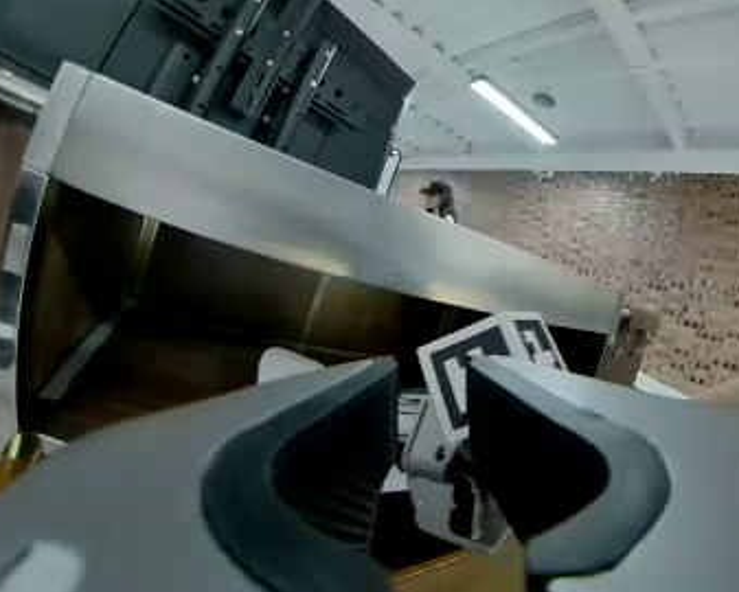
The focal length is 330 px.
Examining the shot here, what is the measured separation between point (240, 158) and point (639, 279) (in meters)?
3.413

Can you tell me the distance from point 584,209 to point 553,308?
11.408 feet

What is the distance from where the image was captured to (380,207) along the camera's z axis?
27.2cm

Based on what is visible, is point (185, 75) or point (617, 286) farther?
point (617, 286)

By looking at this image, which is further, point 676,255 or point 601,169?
point 601,169

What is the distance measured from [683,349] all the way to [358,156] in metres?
3.012

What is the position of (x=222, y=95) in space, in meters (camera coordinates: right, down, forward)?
(-0.356, -0.431, 0.652)

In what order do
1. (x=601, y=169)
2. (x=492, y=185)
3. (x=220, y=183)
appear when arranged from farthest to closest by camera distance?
(x=492, y=185), (x=601, y=169), (x=220, y=183)

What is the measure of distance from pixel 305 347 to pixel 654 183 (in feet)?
11.502

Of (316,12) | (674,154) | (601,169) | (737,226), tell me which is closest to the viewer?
(316,12)

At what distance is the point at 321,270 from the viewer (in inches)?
10.79

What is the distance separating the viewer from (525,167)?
378.6 centimetres

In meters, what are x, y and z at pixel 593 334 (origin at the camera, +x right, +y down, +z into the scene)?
(0.376, 0.085, 0.502)

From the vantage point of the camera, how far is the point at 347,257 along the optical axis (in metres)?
0.278

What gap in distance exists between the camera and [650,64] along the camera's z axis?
4.706ft

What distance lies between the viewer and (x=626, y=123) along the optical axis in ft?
8.005

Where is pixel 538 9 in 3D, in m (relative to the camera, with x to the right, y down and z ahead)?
(1.159, -2.007, 1.566)

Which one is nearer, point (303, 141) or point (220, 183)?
point (220, 183)

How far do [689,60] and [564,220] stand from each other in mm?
2141

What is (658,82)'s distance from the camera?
1.557 meters

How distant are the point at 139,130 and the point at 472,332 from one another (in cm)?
26.2

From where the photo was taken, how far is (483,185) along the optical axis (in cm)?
443.2

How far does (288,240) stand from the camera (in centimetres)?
25.7
